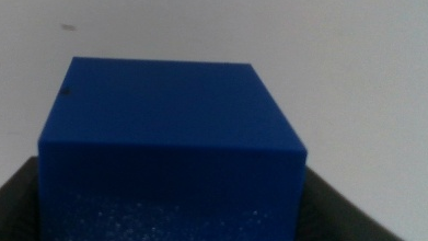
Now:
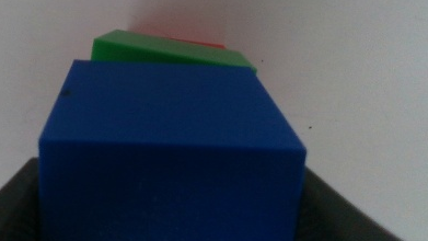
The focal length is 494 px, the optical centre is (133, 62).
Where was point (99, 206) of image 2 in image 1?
moved
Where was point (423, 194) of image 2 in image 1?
hidden
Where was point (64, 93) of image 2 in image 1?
on the gripper
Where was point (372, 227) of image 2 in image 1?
on the gripper
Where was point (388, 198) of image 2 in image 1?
hidden
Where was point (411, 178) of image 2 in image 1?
hidden
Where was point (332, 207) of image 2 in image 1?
on the gripper
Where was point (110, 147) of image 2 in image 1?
on the gripper
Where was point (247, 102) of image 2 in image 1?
on the gripper
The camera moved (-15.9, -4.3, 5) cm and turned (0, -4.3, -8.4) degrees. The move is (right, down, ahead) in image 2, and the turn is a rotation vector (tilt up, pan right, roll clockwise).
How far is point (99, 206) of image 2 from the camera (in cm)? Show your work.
Match in image 1: it moved, so can't triangulate
Estimated depth ≈ 10.2 cm
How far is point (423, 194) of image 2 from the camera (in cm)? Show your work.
Match in image 1: hidden, so can't triangulate
Estimated depth ≈ 24.7 cm
